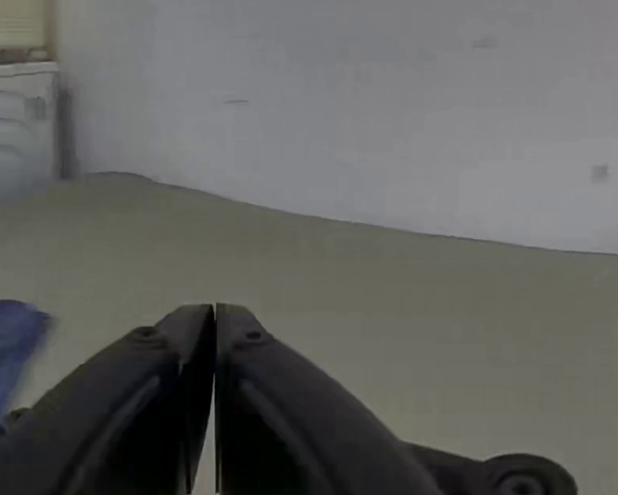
Prompt: Not the pixel distance, the real one: how far is the spot at column 286, row 412 from the spot at column 20, row 53? No need to be exact.
Response: It comes to 145 cm.

Prompt: Not the pixel distance, the real one: how far is the spot at column 17, row 66 from the spot at column 347, row 197? No need to be exact.
Response: It comes to 100 cm.

Prompt: Not the pixel distance, the real one: how far is the spot at column 463, row 98 from the spot at column 364, row 178? No need to be exact.
Response: It comes to 32 cm.

Prompt: What distance is the spot at column 364, row 178 from the camera at? No need to be exact.
Response: Roughly 115 cm from the viewpoint.

